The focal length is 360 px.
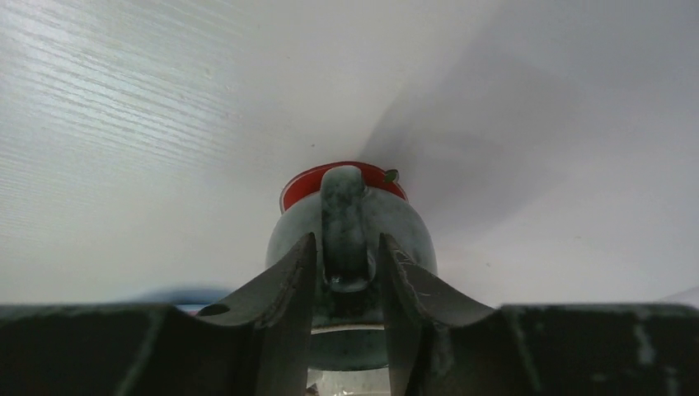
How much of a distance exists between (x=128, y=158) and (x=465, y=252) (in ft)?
0.80

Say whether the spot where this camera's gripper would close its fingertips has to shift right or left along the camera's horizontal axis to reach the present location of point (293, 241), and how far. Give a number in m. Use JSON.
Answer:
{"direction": "left", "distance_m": 0.026}

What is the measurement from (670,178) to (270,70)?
25.5 centimetres

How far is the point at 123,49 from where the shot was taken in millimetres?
142

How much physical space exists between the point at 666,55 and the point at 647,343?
0.19 meters

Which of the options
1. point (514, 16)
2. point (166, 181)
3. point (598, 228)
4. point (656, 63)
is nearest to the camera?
point (514, 16)

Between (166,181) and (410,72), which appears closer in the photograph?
(410,72)

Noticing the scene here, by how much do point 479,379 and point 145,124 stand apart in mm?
183

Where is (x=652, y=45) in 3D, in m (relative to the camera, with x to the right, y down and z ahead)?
(0.131, -0.067, 0.153)

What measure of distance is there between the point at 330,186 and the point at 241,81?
0.06m

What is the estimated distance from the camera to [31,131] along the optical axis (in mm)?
172

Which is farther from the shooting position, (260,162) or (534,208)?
(534,208)

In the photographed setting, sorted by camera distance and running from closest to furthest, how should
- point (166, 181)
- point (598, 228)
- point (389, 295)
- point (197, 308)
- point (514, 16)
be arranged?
point (389, 295)
point (514, 16)
point (166, 181)
point (598, 228)
point (197, 308)

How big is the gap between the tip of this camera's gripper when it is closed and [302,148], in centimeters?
6.5

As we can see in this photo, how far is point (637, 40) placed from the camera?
150mm

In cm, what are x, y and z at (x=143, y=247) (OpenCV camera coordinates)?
(-15.2, 3.6, 25.8)

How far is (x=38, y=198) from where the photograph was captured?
0.21 meters

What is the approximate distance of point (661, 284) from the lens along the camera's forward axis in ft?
1.19

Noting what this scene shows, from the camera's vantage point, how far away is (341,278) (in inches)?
5.53

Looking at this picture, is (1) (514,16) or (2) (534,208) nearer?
(1) (514,16)

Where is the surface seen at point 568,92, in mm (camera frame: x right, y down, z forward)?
(105, -51, 169)

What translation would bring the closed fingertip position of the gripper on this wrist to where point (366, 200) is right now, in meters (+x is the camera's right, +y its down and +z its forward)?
(0.009, -0.017, 0.024)

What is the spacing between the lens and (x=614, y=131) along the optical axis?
191mm

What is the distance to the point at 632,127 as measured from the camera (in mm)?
189

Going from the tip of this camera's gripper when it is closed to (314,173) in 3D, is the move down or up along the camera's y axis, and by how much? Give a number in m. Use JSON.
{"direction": "up", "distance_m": 0.032}

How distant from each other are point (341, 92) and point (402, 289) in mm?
106

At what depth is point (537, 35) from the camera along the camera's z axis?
146 mm
